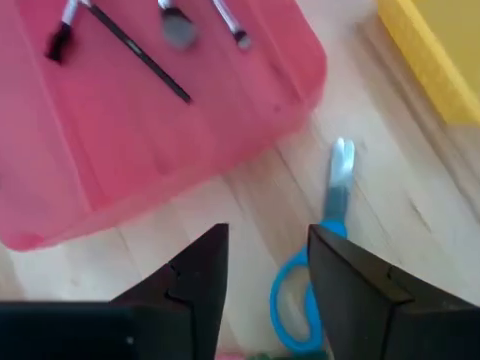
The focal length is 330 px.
Input: With a tolerance of 20 mm, is the gripper pointed at the blue scissors seen at (343,150)?
(1) Yes
(2) No
Output: (2) No
Input: Based on the wrist camera, what up or down move of the end effector aligns it with the blue handle seen at (310,345)?
(1) 99 mm up
(2) 99 mm down
Output: (2) 99 mm down
Input: What's the approach-axis offset to the blue scissors seen at (343,150) from the fingertips?
(1) 202 mm
(2) 94 mm
(3) 44 mm
Output: (2) 94 mm
Input: how far is the blue handle seen at (310,345) off the gripper centerline, left or right?
(1) 31 mm right
(2) 31 mm left
Output: (1) 31 mm right
Input: From the tips of the fingers, how far forward along the approach axis is the blue handle seen at (310,345)?
(1) 47 mm
(2) 75 mm
(3) 29 mm
Output: (1) 47 mm
